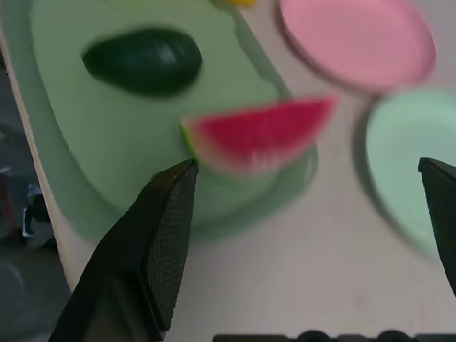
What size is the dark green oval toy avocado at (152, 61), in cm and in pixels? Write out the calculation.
Real span ≈ 9.8 cm
Edges: (83, 61), (201, 61)
Span in the image = 201 - 83 = 118 px
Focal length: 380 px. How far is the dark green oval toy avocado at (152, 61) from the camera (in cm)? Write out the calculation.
Distance from the camera = focal length * real span / span in the image = 380 * 9.8 / 118 = 31.6 cm
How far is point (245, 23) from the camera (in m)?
0.404
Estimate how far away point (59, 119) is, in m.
0.291
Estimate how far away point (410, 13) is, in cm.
48.2
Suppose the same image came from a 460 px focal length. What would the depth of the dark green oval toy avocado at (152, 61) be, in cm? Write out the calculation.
Distance from the camera = focal length * real span / span in the image = 460 * 9.8 / 118 = 38.2 cm
